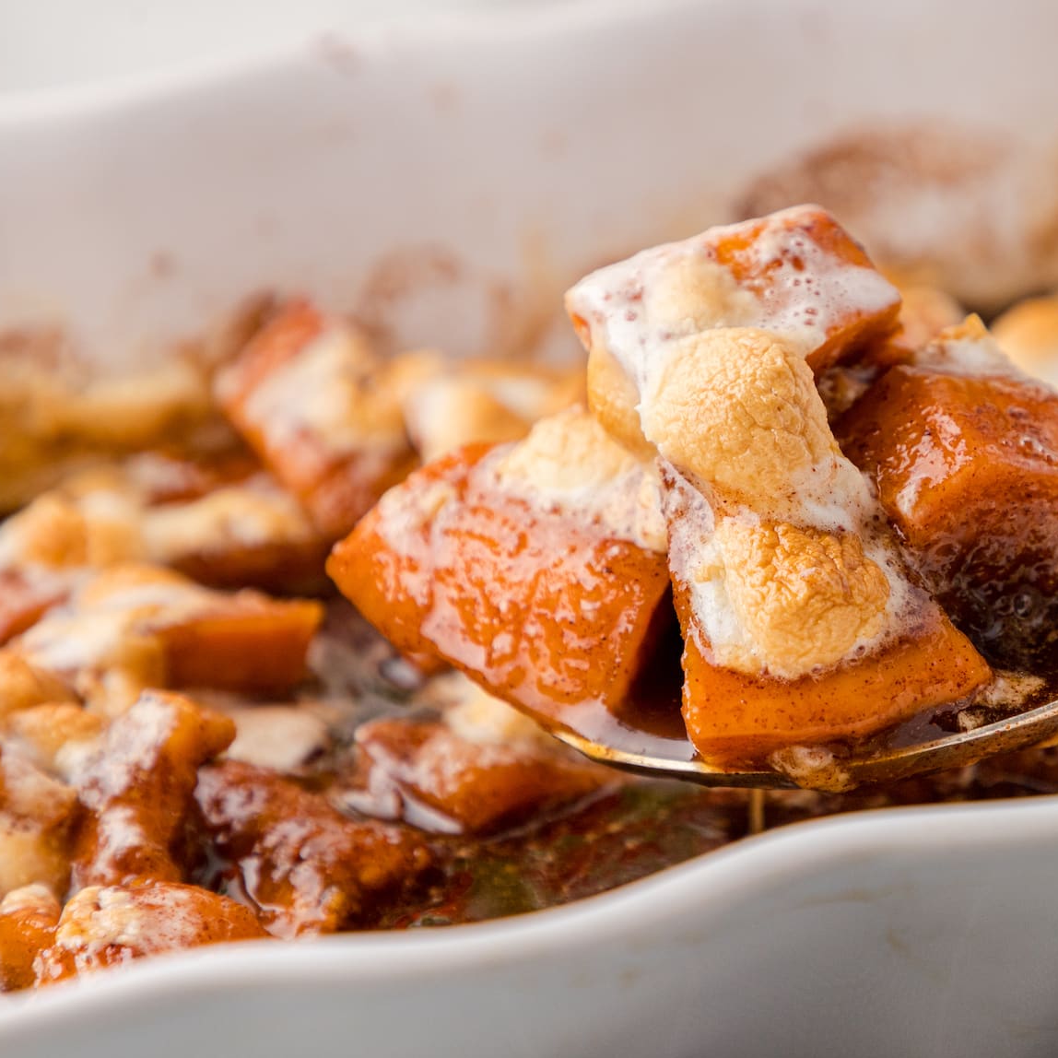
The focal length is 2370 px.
From the lens, the orange sweet potato piece at pixel (504, 587) is about 0.254 m away.
Seen from the camera, the spot at (767, 378) lies at a depth of 0.237 m.
Judging by eye, the spot at (157, 776) is 0.263 m from the camera.
The estimated depth of the spot at (49, 793) from the camera is 0.261 m.
